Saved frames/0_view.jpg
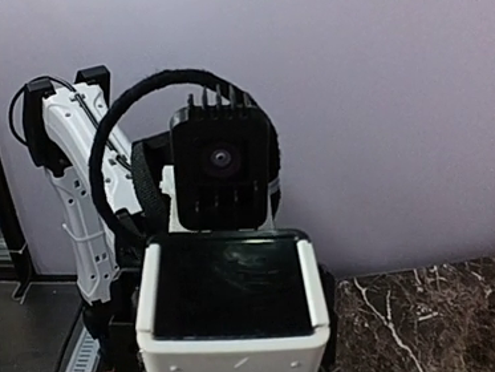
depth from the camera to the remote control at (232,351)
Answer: 7.0 cm
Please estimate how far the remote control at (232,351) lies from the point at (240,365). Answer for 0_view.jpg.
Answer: 0.4 cm
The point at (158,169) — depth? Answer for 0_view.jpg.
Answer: 26.4 cm
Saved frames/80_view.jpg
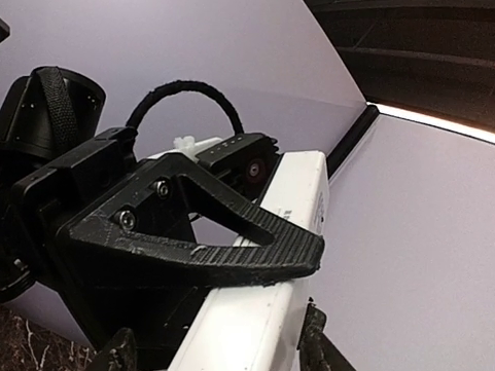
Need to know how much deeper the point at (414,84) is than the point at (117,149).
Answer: 251.2 cm
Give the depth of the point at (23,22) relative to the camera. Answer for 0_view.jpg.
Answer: 64.2 cm
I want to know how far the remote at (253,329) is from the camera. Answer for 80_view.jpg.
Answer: 8.6 cm
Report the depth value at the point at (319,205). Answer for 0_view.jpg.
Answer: 80.5 cm
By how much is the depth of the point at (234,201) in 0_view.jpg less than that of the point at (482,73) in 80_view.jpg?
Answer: 194.9 cm
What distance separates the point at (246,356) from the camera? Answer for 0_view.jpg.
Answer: 7.1 cm
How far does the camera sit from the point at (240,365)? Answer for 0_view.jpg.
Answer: 7.2 cm
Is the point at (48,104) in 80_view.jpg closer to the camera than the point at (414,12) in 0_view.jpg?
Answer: yes
